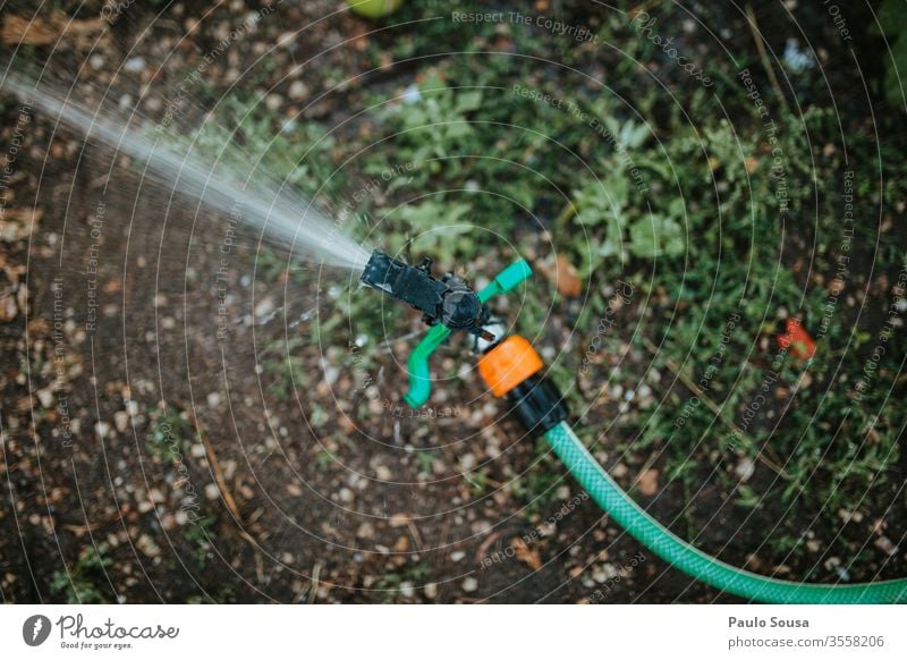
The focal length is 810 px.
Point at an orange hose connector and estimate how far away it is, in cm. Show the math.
Location: (509, 364)
Edges: (485, 382), (532, 347)
Apparent size = √((532 − 485)² + (382 − 347)²) = 59 px
Actual size ≈ 3.5 cm
Distance from the camera = focal length × actual size / apparent size = 810 × 3.5 / 59 = 48.1 cm
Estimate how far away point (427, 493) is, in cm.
54.9
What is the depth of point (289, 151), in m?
0.550
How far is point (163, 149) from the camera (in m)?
0.550
